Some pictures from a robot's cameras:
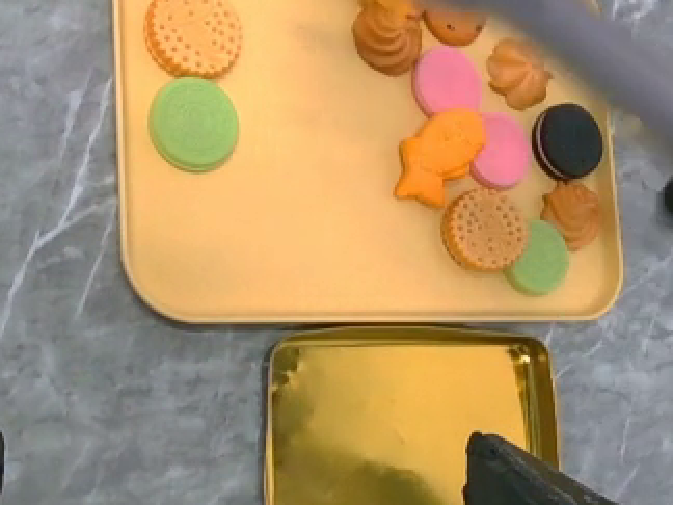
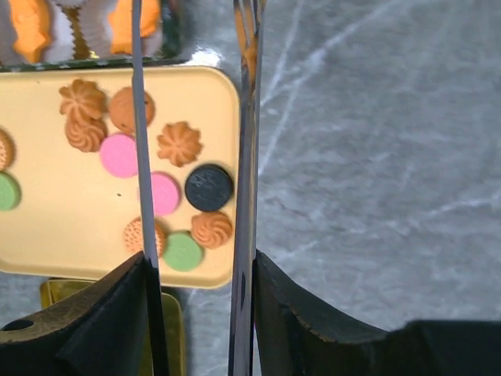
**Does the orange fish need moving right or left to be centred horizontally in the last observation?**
right

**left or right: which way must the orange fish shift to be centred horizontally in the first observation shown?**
left

